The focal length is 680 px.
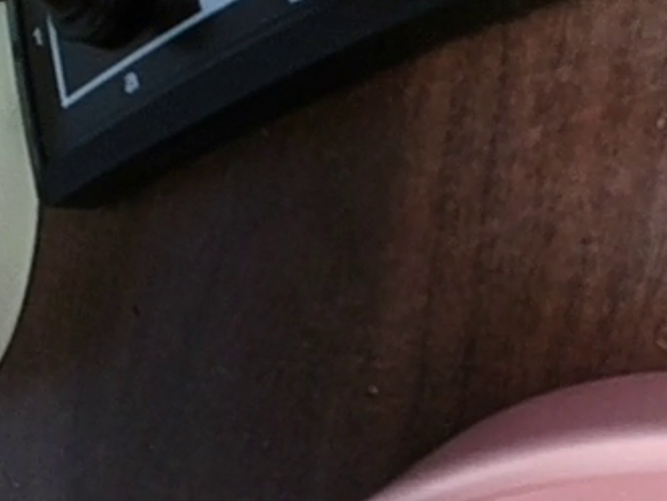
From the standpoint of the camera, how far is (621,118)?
0.089 m

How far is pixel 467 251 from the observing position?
0.328 feet

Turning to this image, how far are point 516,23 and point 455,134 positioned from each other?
1.9cm

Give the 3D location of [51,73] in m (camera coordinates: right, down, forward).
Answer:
(-0.052, -0.033, 0.115)

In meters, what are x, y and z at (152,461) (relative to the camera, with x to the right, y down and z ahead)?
(-0.037, 0.042, 0.130)

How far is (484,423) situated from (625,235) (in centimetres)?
3.5

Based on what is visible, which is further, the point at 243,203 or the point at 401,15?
the point at 243,203

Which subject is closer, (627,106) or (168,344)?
(627,106)

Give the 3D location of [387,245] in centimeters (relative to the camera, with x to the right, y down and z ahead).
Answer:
(0.8, -0.1, 10.6)

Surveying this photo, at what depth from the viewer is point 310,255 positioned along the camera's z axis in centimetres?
11.2

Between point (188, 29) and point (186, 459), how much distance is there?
7.9cm

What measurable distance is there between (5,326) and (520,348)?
0.112 meters

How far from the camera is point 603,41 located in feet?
0.294

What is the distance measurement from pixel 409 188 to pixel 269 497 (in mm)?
61

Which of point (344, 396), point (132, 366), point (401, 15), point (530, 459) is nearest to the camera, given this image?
point (530, 459)

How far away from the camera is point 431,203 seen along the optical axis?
0.335 feet

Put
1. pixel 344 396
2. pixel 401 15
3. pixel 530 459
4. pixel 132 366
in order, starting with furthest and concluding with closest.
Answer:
pixel 132 366 → pixel 344 396 → pixel 401 15 → pixel 530 459

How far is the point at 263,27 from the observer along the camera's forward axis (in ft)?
0.311

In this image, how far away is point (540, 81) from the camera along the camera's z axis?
0.094 m

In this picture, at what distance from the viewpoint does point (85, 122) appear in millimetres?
111

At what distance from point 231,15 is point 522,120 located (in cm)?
4.6

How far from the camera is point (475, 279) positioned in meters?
0.100
